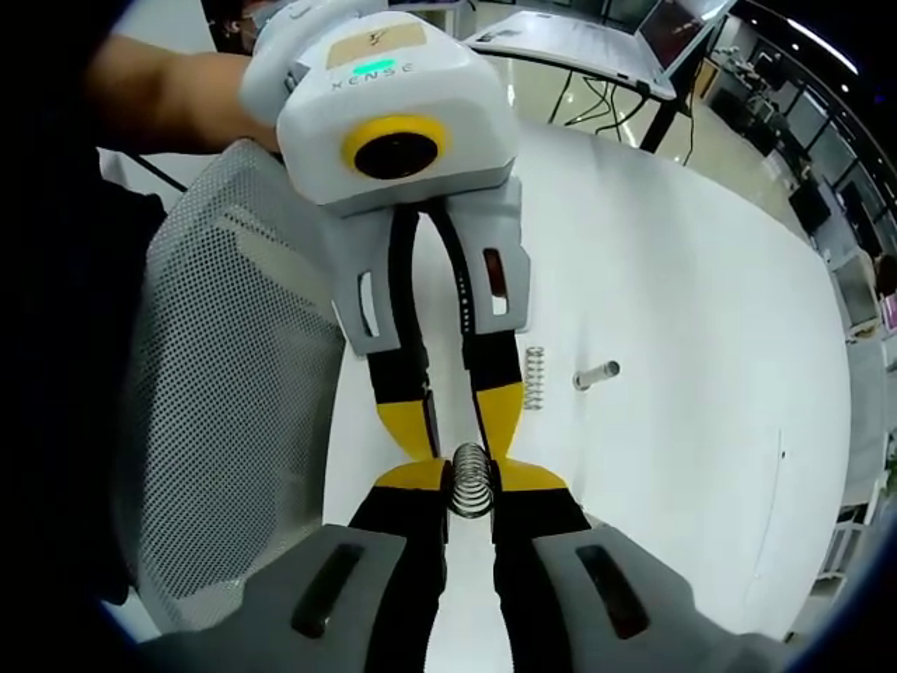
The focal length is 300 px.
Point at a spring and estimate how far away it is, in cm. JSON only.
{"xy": [534, 363], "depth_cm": 24.4}
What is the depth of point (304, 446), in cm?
24.0
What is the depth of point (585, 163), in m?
0.336
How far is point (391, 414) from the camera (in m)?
0.122
